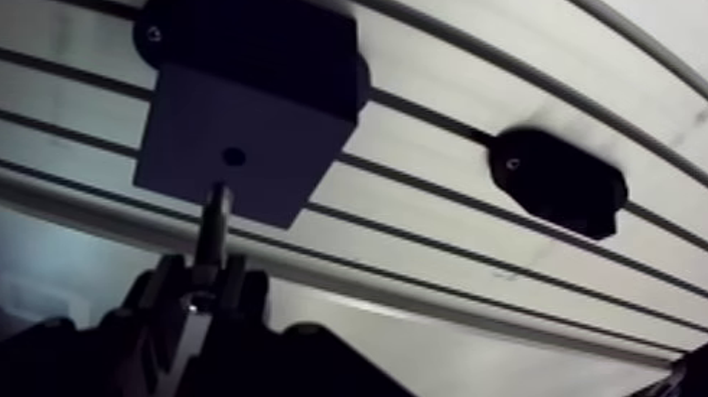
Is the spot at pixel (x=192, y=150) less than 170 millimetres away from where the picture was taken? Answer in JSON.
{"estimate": false}

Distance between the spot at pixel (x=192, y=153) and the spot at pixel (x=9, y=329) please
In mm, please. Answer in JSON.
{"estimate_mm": 452}

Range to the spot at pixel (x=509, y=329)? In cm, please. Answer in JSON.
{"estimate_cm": 47.8}

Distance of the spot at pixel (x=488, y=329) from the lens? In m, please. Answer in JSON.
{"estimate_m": 0.468}

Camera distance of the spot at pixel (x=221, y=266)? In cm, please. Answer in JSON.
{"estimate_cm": 17.0}

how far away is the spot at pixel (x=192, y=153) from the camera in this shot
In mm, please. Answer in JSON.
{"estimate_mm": 213}

